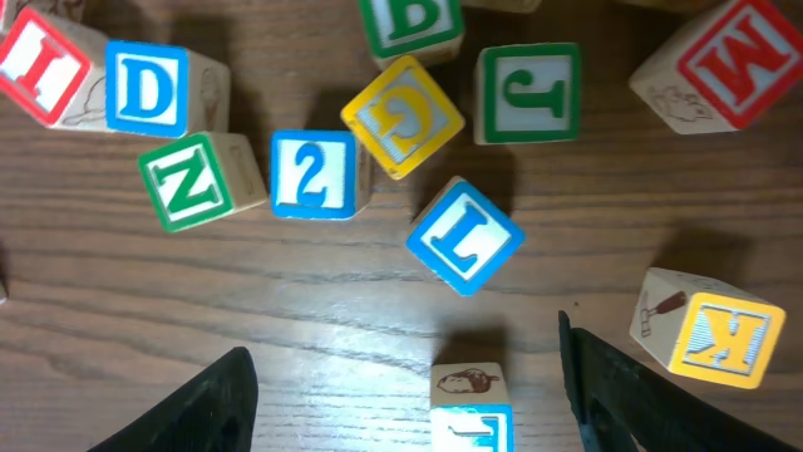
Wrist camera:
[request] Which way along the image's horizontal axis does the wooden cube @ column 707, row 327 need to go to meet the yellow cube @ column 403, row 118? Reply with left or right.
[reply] Left.
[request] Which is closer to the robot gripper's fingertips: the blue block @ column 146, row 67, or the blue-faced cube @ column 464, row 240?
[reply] The blue-faced cube.
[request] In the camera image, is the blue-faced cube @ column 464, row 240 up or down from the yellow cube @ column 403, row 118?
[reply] Down.
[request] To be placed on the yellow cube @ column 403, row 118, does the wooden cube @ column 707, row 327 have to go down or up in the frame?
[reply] Up.
